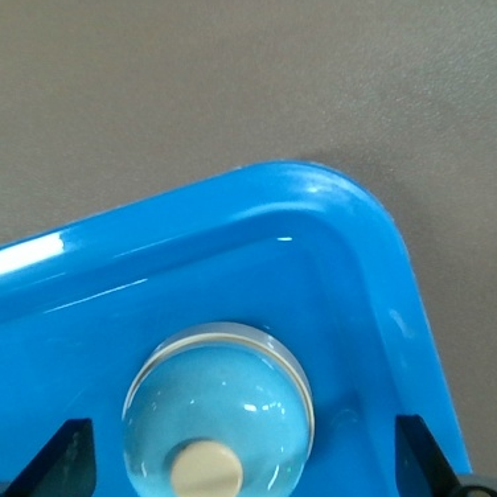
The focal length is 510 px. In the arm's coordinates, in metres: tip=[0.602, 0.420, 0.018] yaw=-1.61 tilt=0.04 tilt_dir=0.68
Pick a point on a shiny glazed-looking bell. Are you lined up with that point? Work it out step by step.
Shiny glazed-looking bell: pixel (217, 424)
Going straight down, the gripper lands at: (244, 426)
Offset right in the image ≈ -0.006 m
Offset up in the image ≈ 0.009 m
Image right, in the arm's axes = (cos(yaw), sin(yaw)) = (cos(-1.61), sin(-1.61)) = (-0.039, -0.999)
Image up, in the arm's axes = (-sin(yaw), cos(yaw)) = (0.999, -0.039)
Move = offset right × image right + offset up × image up = -0.006 × (-0.039, -0.999) + 0.009 × (0.999, -0.039) = (0.009, 0.006) m
Target = tip + move = (0.602, 0.420) + (0.009, 0.006) = (0.611, 0.426) m
Length of the move = √(0.009² + 0.006²) = 0.011 m
Lined up (within 0.02 m)? 0.011 < 0.02, so yes
